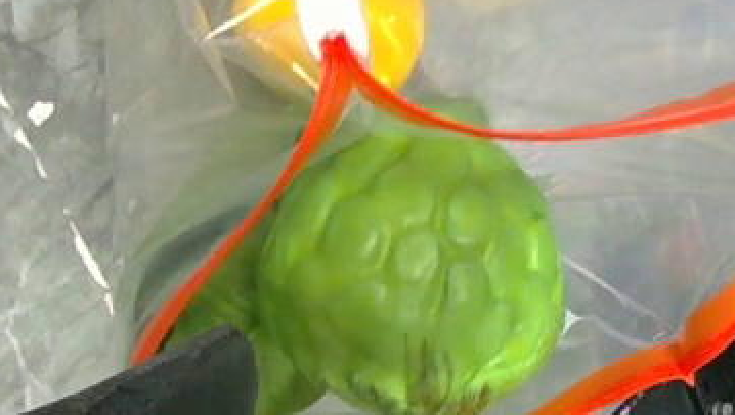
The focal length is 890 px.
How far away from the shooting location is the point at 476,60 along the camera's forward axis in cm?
43.8

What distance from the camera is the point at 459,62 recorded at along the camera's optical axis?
0.432m

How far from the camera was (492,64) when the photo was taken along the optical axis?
0.443 meters

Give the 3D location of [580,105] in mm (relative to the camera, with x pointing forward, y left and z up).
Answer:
(473, -117, 56)

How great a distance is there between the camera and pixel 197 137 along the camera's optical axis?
0.351 meters

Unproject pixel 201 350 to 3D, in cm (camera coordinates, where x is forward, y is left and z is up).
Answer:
(13.4, 2.3, -2.1)

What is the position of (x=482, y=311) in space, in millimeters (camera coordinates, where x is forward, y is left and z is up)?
(186, -25, -22)

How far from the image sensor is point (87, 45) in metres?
0.332

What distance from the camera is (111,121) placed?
33.4 centimetres

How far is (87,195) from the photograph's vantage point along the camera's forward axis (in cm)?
32.6

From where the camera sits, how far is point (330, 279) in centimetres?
19.2

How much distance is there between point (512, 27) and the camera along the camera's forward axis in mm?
453

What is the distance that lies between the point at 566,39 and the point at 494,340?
0.321m
